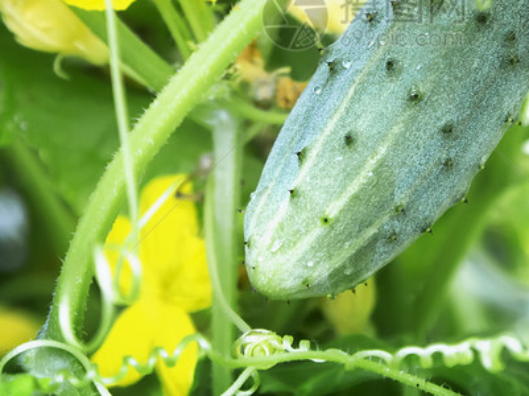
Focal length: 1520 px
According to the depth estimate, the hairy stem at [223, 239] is 284 mm from the camera.
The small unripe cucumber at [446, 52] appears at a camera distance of 250 mm.
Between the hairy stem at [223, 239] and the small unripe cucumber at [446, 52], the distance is 64 mm.
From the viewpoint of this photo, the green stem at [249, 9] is 262 mm away.
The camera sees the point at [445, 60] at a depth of 249 mm.
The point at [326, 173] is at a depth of 248 mm.
